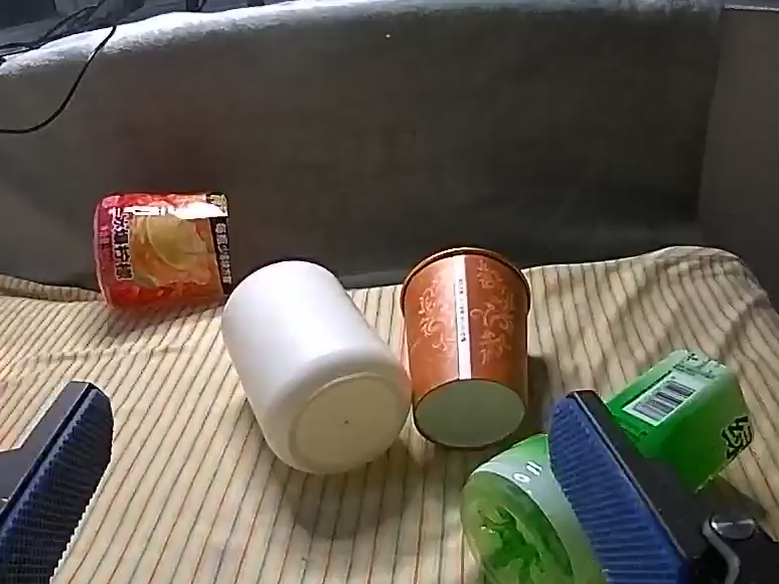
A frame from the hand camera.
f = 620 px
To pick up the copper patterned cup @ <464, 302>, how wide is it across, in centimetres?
5.7
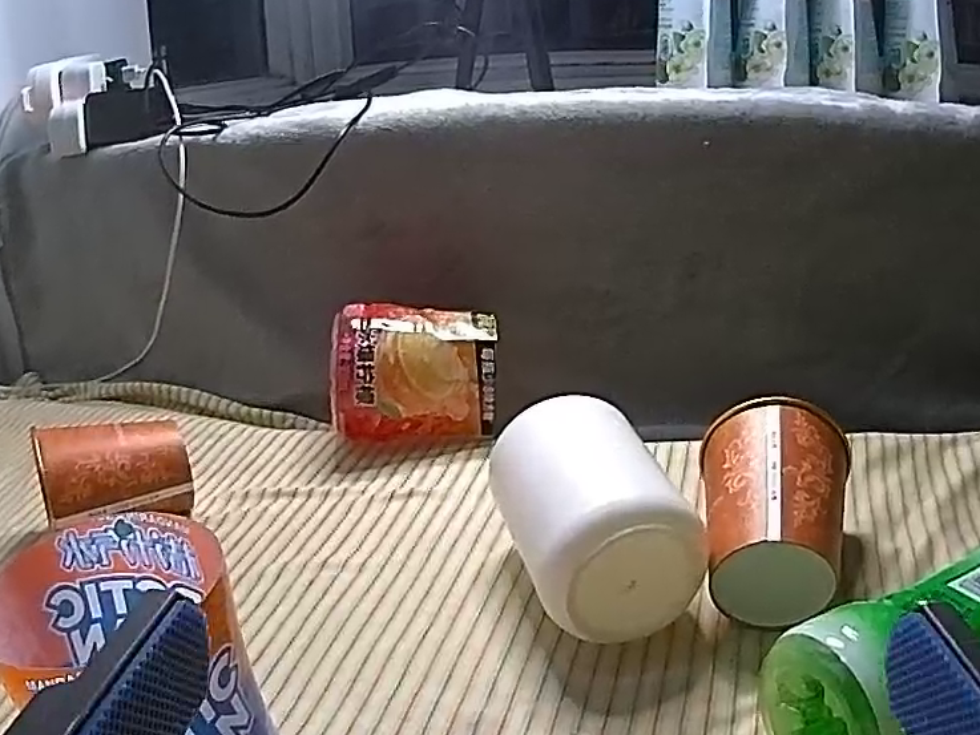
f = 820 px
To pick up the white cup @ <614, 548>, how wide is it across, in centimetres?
6.5
